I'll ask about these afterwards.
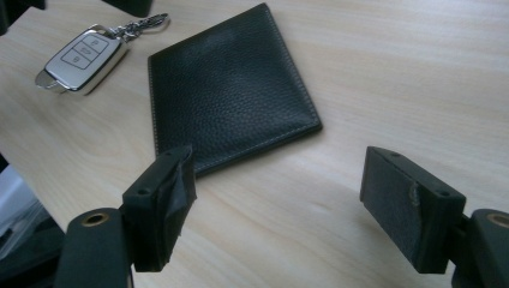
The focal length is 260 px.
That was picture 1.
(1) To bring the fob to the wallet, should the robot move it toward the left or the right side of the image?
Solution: right
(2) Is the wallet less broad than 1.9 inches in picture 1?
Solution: Nope.
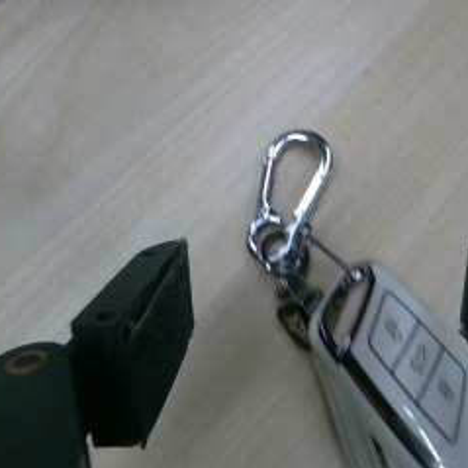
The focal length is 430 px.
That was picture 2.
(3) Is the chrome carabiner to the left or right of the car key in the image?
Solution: left
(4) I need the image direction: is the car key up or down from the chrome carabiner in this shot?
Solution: down
